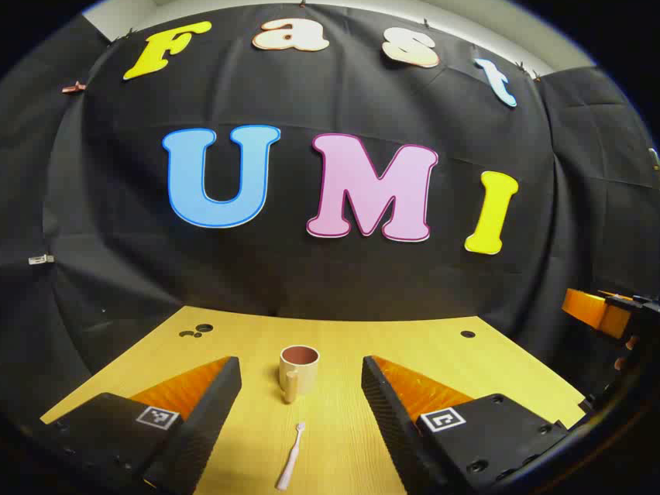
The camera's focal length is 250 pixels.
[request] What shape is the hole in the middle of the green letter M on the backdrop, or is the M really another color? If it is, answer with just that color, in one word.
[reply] Pink
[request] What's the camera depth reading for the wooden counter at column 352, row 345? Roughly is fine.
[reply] 64 cm
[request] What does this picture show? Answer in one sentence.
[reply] A gripper with orange and black fingers reaches over a wooden table holding a mug and a toothbrush, with colorful letters on a black cloth behind.
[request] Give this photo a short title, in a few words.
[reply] Robot gripper facing a tabletop
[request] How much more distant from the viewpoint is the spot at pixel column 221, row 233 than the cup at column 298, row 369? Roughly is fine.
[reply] 23 cm
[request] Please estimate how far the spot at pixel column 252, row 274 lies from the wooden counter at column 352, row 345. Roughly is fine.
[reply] 37 cm
